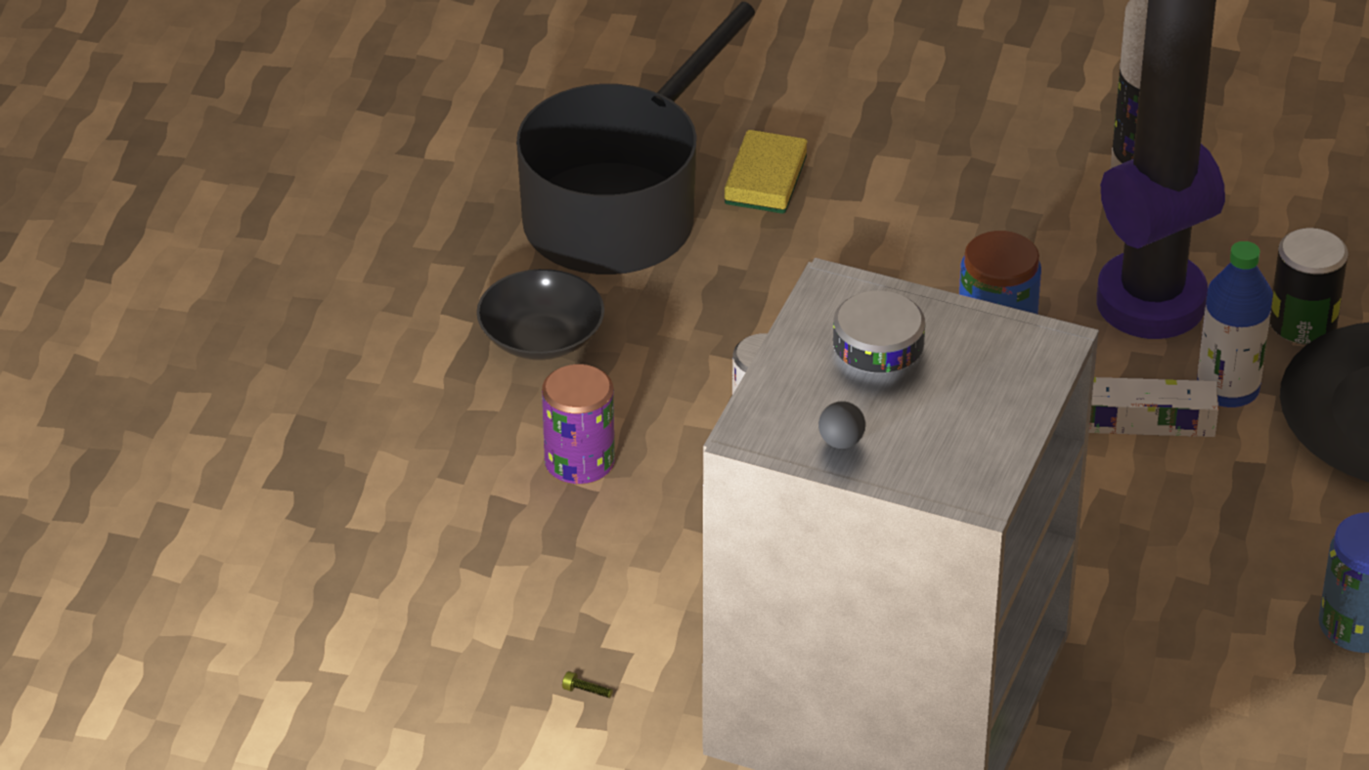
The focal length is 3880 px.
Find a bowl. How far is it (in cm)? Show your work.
Pixel: (540, 313)
Endpoints: (477, 314), (603, 314)
Apparent size = 603 − 477 = 126 px
Physical size ≈ 13.7 cm
Distance = focal length × physical size / apparent size = 3880 × 13.7 / 126 = 421.9 cm
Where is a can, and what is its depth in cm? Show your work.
Pixel: (1307, 284)
Endpoints: (1300, 343), (1316, 228)
Apparent size = √((1316 − 1300)² + (343 − 228)²) = 116 px
Physical size ≈ 12.7 cm
Distance = focal length × physical size / apparent size = 3880 × 12.7 / 116 = 424.8 cm
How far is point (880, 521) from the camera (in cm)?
347.5
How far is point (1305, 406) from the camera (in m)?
4.127
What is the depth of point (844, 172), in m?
4.435
